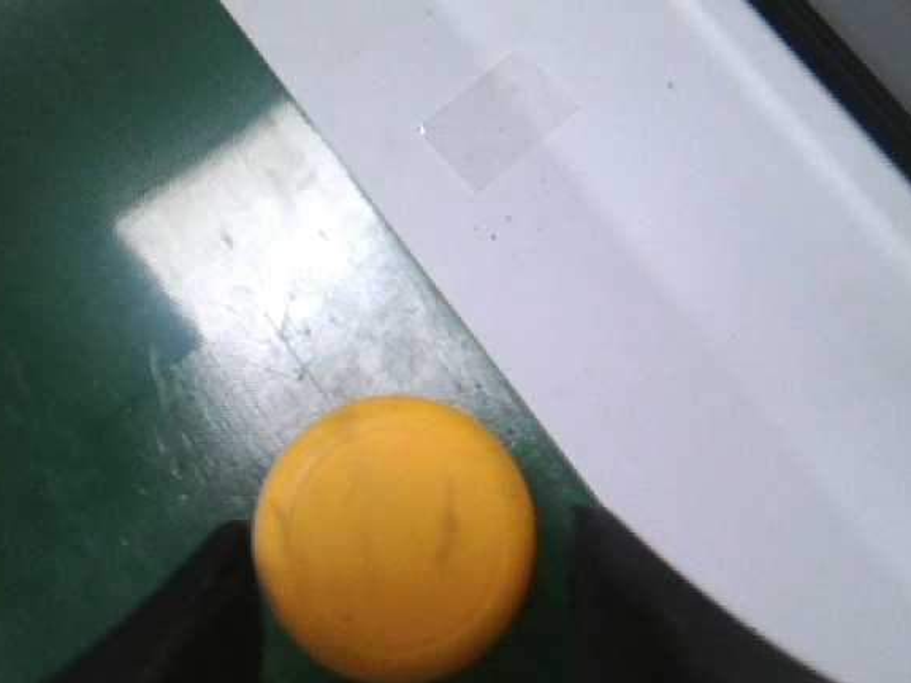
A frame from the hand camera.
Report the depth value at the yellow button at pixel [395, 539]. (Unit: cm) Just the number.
10.8

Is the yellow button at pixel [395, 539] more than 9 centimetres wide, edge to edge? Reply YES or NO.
NO

